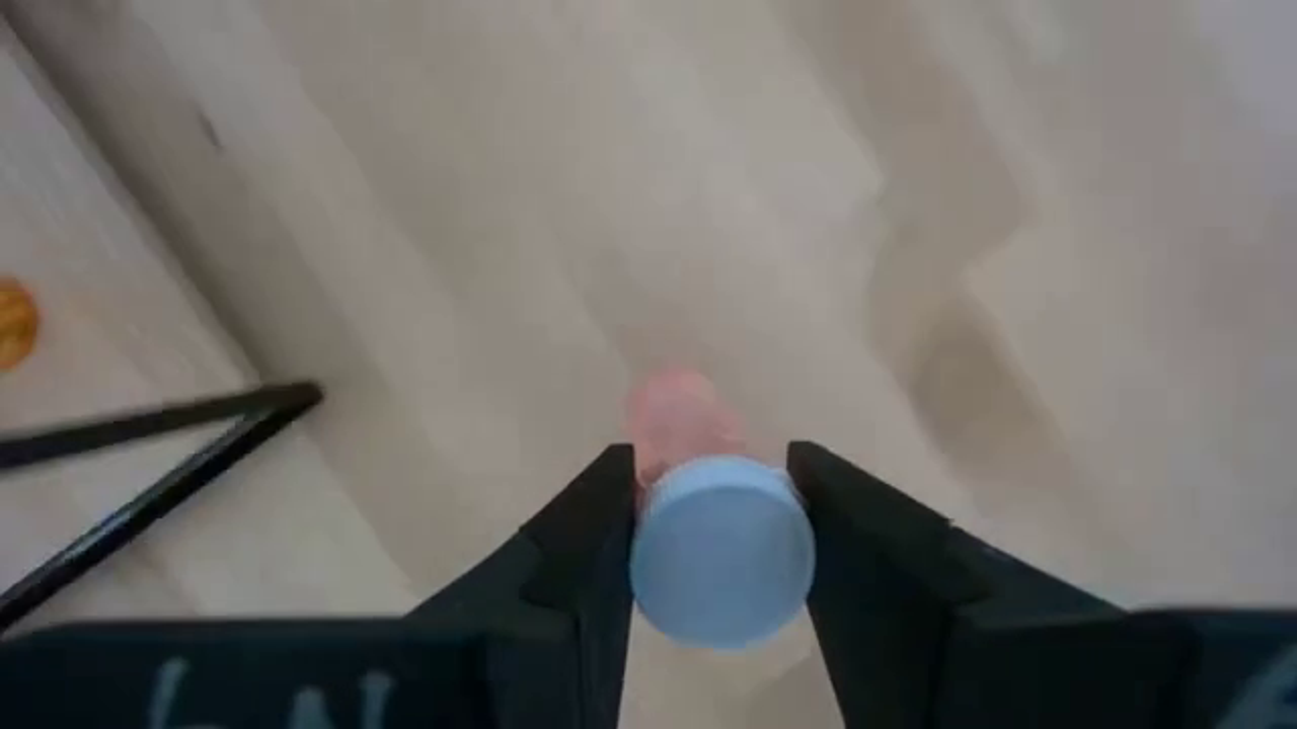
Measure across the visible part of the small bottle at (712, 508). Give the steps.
Physical size: about 2.2 cm
Endpoints: (639, 511), (801, 506)
Size in the image = sqrt((801 - 639)^2 + (511 - 506)^2) = 162 px
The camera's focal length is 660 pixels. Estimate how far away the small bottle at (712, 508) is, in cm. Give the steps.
Distance = focal length * physical size / size in the image = 660 * 2.2 / 162 = 9.0 cm
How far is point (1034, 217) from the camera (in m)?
0.280
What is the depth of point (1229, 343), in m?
0.277
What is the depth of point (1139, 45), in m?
0.274
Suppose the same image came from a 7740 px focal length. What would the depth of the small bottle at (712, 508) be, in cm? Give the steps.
Distance = focal length * physical size / size in the image = 7740 * 2.2 / 162 = 105.1 cm
